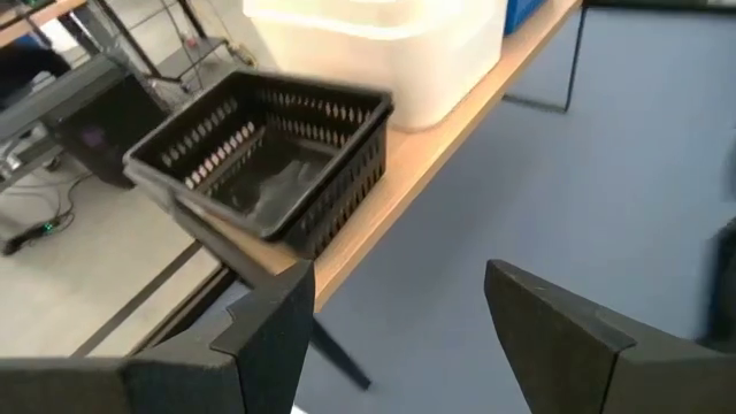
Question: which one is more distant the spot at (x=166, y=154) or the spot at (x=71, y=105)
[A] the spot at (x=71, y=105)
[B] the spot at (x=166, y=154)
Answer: A

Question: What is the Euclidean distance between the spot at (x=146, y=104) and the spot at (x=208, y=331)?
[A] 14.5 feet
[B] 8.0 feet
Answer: B

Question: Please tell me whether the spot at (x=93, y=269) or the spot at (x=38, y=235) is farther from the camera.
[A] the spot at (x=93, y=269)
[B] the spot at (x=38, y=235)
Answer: B

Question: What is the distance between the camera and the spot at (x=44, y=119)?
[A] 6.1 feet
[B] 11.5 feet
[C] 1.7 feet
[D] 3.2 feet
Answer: A

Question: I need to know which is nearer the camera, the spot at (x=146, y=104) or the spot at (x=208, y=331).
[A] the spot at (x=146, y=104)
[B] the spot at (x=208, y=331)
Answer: B

